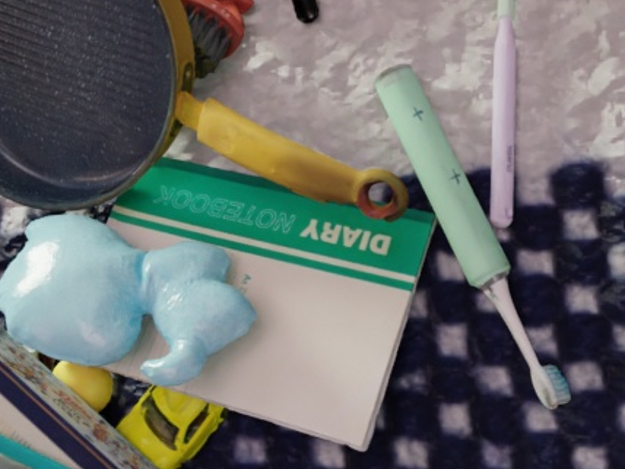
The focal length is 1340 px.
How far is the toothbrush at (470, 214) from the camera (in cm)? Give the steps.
Opposite edges: (387, 68), (555, 408)
True span across the view ≈ 22.3 cm
Span in pixels = √((555 − 387)² + (408 − 68)²) = 379 px
Depth = focal length × true span / span in pixels = 1340 × 22.3 / 379 = 78.8 cm
